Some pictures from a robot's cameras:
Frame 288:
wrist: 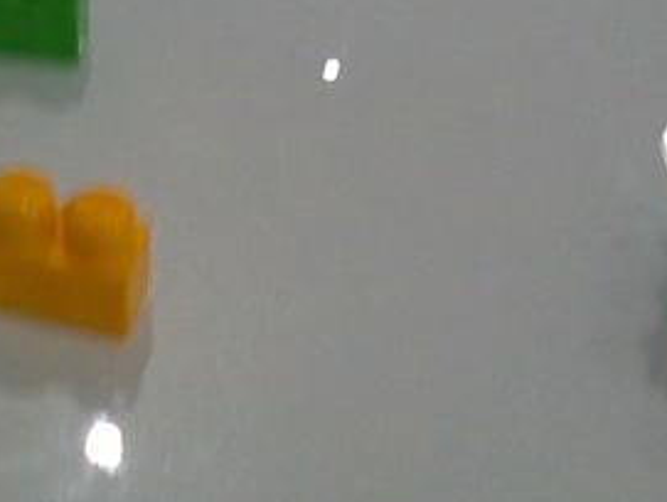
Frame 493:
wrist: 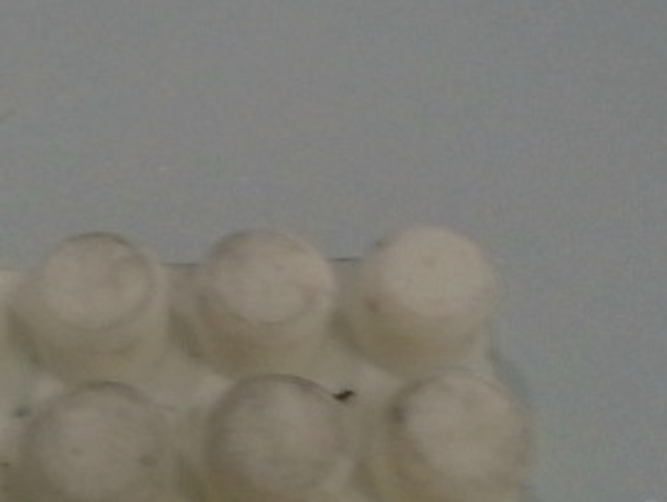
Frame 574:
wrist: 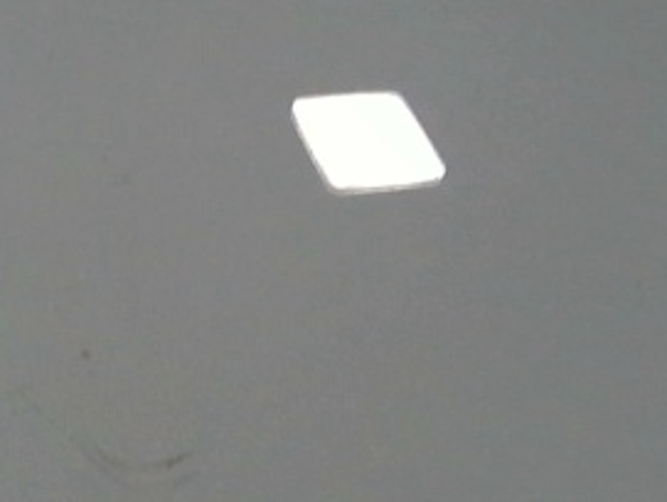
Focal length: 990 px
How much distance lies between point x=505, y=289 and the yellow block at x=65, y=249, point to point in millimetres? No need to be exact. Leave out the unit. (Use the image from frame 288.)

197

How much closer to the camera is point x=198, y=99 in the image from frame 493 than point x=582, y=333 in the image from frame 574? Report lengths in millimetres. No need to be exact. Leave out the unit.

168

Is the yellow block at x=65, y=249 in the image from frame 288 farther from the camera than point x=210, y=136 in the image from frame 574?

nope

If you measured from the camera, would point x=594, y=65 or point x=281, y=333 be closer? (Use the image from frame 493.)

point x=281, y=333

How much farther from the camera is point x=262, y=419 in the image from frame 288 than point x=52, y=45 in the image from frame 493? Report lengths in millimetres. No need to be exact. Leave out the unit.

122

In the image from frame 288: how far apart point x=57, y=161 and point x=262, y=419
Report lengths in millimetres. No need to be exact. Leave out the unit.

169

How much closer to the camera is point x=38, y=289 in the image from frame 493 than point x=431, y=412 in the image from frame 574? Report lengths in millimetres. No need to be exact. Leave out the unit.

195

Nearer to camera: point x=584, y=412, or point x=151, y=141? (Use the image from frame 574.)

point x=584, y=412

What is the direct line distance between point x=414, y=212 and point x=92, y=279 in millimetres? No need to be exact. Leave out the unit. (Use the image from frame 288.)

169

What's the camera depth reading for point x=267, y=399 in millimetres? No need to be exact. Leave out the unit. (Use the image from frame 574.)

358

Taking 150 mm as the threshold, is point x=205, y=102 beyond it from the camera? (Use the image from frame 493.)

yep

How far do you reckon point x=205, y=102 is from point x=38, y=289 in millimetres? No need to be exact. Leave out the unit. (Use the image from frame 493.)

90

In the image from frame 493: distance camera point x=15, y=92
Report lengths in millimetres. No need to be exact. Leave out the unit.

246

